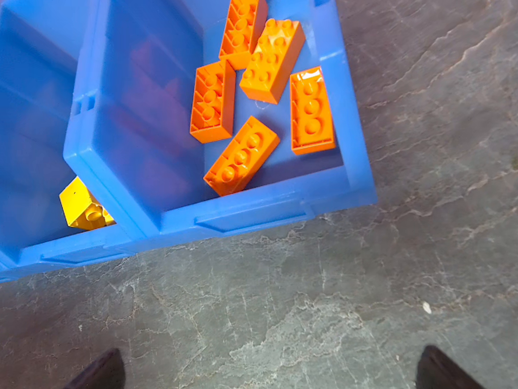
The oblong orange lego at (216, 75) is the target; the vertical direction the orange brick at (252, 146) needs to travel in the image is up.
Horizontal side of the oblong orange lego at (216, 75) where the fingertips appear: right
